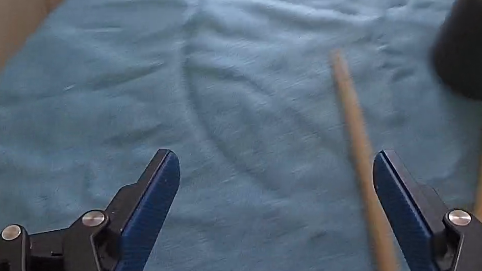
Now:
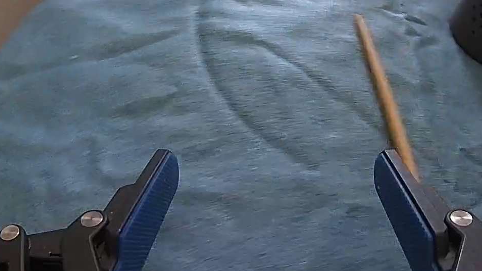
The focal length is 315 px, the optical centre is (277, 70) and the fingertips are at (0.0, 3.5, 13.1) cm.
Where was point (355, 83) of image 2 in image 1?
[328, 117]
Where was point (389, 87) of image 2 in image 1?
[361, 121]
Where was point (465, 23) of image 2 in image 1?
[441, 56]
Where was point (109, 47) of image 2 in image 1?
[100, 79]
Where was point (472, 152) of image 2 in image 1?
[440, 183]
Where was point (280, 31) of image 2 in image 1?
[261, 65]
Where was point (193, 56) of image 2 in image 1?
[178, 90]
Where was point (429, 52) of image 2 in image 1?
[404, 85]
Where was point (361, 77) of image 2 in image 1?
[335, 111]
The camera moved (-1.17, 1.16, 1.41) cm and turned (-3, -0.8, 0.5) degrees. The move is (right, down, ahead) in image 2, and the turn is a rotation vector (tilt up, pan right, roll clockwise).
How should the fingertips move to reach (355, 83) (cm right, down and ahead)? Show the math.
Same point in image 1: (328, 117)
Lens distortion: too large to triangulate
Depth: about 18.6 cm
Right of the camera = (x - centre x) * depth / focal length = (355 - 277) * 18.6 / 315 = 4.6 cm
Down from the camera = (y - centre y) * depth / focal length = (83 - 70) * 18.6 / 315 = 0.8 cm
From the fingertips = (right, down, depth) - fingertips = (4.6, 0.8, 18.6) - (0.0, 3.5, 13.1) = (4.6, -2.7, 5.5) cm
If I closed now, would that point be between the fingertips? no
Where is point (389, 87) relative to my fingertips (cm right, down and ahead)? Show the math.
Same point in image 1: (361, 121)
Lens distortion: too large to triangulate
Depth: about 18.8 cm
Right of the camera: about 7.0 cm
Down from the camera: about 1.0 cm
From the fingertips = (right, down, depth) - fingertips = (7.0, 1.0, 18.8) - (0.0, 3.5, 13.1) = (7.0, -2.5, 5.7) cm
If I closed now, would that point be between the fingertips? no
